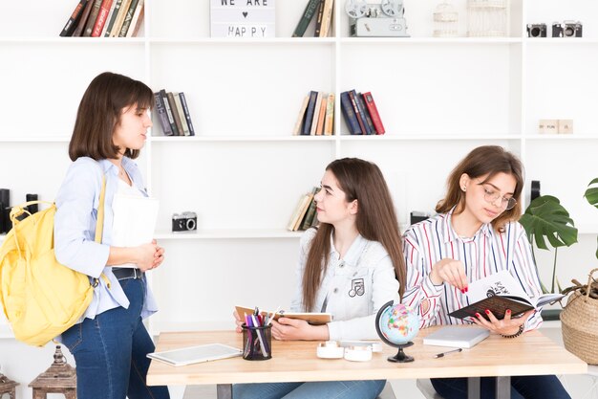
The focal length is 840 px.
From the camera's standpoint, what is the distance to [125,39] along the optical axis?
13.3 ft

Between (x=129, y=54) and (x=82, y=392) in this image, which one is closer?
(x=82, y=392)

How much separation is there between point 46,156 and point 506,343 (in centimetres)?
276

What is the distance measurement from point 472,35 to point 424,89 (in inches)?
14.5

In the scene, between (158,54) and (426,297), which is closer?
(426,297)

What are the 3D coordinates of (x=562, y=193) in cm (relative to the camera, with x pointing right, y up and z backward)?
(140, 3, -449)

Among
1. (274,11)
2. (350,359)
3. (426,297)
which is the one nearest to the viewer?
(350,359)

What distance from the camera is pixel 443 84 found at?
4430 mm

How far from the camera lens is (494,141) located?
4438 mm

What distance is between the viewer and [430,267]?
9.45 feet

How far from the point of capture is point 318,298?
2.76 m

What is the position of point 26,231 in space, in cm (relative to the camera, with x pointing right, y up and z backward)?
(-77, -9, -238)

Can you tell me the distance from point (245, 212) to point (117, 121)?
6.30 ft

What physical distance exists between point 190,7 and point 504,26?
161 centimetres

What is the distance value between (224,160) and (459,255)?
180cm

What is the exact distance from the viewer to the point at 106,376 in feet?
7.84

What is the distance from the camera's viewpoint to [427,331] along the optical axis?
2.57 meters

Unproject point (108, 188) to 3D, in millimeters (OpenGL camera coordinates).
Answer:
(-560, 34, -2473)

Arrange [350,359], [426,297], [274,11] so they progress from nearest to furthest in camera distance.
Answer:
[350,359], [426,297], [274,11]

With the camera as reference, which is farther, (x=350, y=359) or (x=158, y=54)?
(x=158, y=54)

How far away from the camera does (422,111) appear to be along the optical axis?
175 inches

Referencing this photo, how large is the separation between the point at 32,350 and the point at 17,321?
2.18 meters

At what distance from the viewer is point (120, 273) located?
8.13 feet
